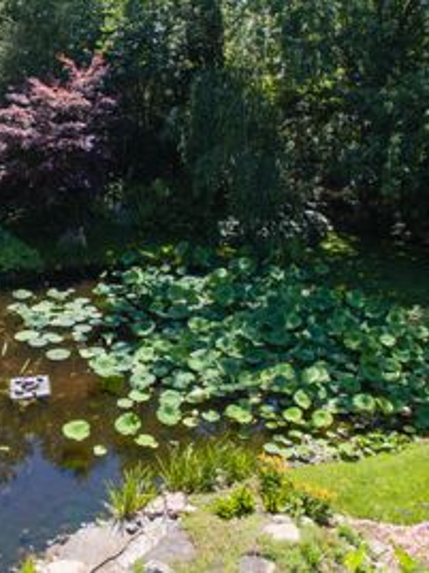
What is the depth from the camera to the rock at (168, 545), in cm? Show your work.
Opposite edges: (147, 554), (194, 554)
Actual span across the line of sight ~ 34.9 cm
Span in the image = 194 - 147 = 47 px
Focal length ~ 710 px
Distance = focal length * actual span / span in the image = 710 * 34.9 / 47 = 527.2 cm
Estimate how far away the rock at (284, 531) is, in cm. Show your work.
Opposite edges: (265, 532), (300, 532)
Actual span across the line of sight ~ 26.5 cm
Span in the image = 300 - 265 = 35 px
Distance = focal length * actual span / span in the image = 710 * 26.5 / 35 = 537.6 cm
